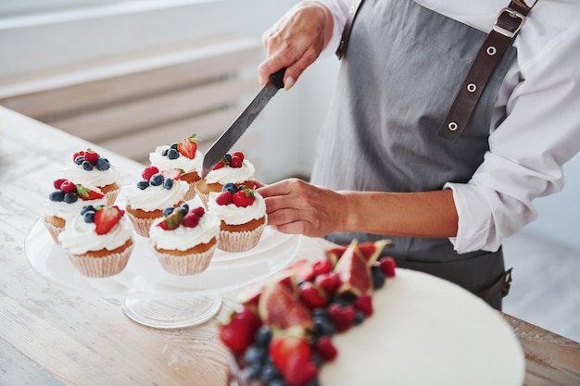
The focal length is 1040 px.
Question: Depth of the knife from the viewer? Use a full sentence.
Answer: Judging by eye, the knife is 46.4 inches from the camera.

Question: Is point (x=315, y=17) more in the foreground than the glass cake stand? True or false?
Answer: False

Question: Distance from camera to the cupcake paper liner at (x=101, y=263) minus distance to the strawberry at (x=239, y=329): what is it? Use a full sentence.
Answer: From the camera, the cupcake paper liner at (x=101, y=263) is more distant than the strawberry at (x=239, y=329) by 9.7 inches.

